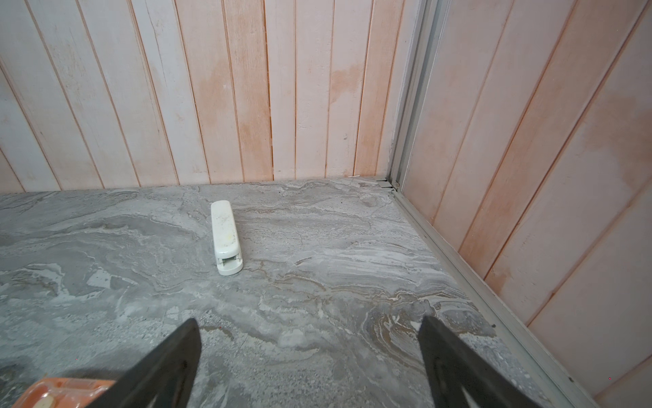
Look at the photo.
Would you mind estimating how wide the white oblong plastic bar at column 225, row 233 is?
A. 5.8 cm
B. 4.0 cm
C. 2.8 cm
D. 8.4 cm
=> C
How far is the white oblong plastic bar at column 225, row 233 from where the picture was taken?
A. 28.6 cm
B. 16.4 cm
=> A
